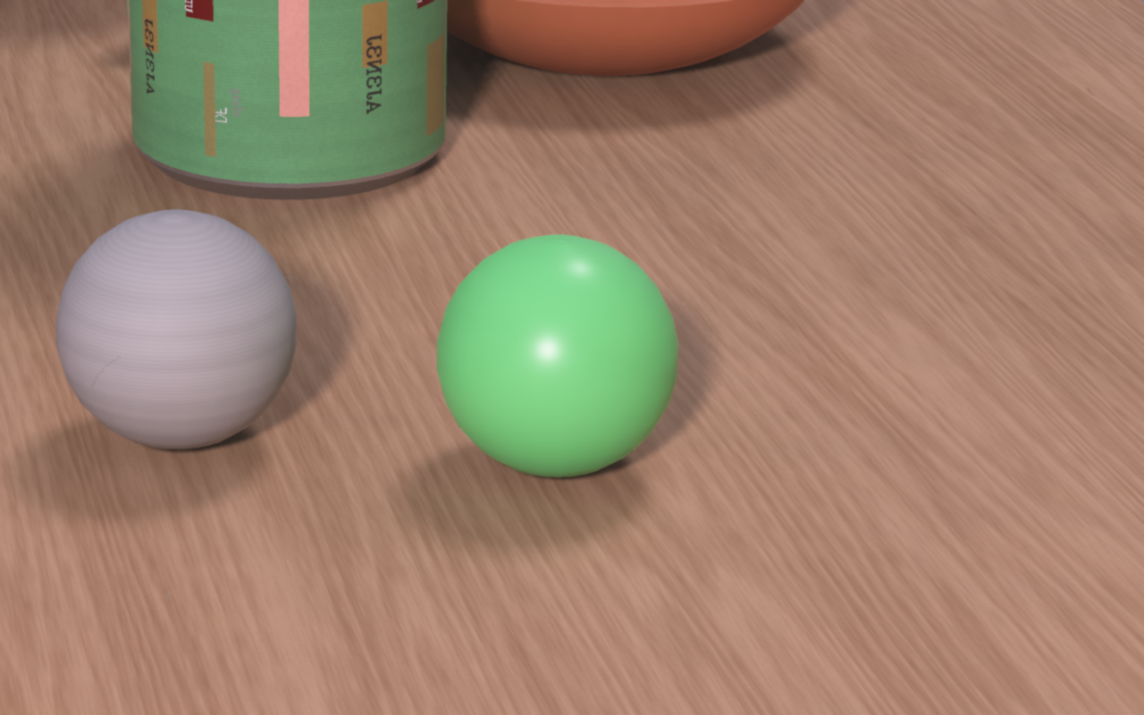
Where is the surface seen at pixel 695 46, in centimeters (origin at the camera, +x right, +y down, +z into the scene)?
(2.8, -7.0, 69.8)

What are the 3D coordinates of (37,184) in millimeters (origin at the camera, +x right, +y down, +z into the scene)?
(-110, -36, 639)

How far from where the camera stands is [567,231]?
2.042 ft

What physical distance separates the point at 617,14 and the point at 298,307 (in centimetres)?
13.4

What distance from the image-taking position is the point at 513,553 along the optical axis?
48.9 centimetres

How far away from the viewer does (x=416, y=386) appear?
0.549m

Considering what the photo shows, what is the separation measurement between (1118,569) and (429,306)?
0.153 metres

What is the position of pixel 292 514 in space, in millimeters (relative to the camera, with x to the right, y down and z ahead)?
(-45, 25, 500)

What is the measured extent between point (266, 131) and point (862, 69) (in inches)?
6.55

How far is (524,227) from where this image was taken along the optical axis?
2.047 ft

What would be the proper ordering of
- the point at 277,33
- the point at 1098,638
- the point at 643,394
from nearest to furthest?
the point at 1098,638, the point at 643,394, the point at 277,33

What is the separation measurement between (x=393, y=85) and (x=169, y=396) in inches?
5.77

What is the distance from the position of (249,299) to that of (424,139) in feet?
0.481

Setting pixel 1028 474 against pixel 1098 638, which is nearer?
pixel 1098 638

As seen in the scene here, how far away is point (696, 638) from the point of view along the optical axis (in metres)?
0.465

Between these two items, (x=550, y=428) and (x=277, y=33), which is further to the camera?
(x=277, y=33)

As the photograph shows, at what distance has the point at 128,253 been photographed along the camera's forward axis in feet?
1.651

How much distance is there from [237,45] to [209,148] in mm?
24

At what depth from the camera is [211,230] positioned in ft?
1.667

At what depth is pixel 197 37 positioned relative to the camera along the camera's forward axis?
62.1cm

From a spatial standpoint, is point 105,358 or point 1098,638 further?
point 105,358

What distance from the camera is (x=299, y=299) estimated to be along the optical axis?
23.03 inches

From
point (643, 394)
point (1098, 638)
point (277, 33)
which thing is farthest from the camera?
point (277, 33)
